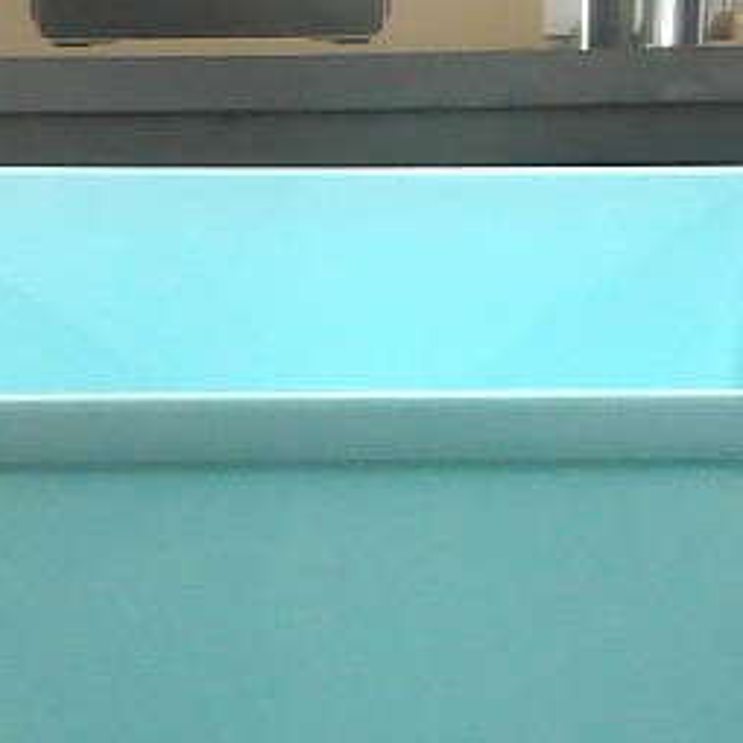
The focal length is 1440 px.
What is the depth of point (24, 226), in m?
0.49
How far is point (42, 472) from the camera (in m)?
0.28
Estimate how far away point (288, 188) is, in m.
0.48
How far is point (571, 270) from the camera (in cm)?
49.1
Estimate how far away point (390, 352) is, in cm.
50.2
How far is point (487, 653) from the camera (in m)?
0.29
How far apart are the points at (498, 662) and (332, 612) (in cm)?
3.6
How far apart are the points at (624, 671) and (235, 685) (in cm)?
8.0
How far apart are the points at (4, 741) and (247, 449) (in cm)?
8.5
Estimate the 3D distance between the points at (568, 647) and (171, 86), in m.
0.83
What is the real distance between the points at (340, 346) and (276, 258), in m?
0.04
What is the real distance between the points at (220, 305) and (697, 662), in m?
0.26
